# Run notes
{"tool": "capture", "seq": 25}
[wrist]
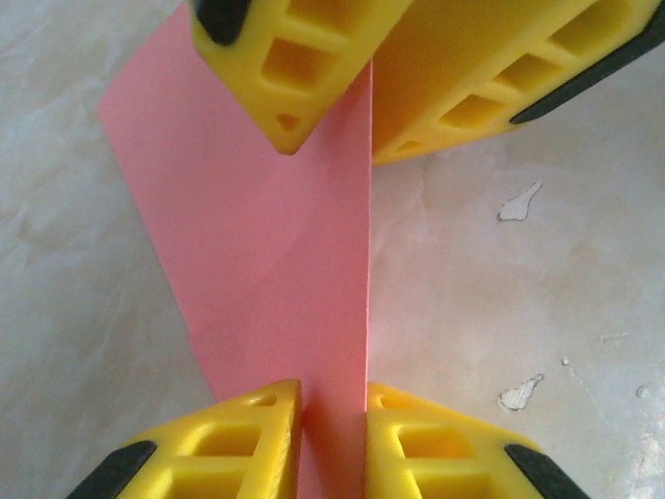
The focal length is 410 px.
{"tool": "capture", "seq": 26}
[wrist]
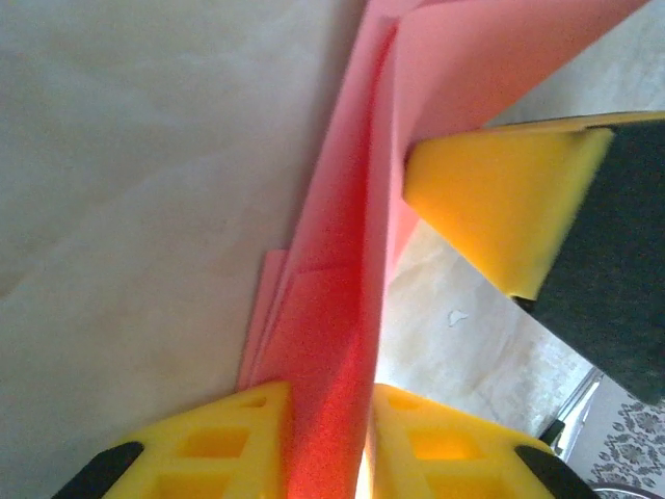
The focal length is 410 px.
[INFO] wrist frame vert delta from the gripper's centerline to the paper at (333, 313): Up 1.8 cm.
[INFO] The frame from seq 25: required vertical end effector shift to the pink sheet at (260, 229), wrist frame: Up 2.6 cm.
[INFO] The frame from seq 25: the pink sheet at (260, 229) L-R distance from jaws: Left 2.0 cm.
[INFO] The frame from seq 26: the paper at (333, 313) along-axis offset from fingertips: 1.0 cm.
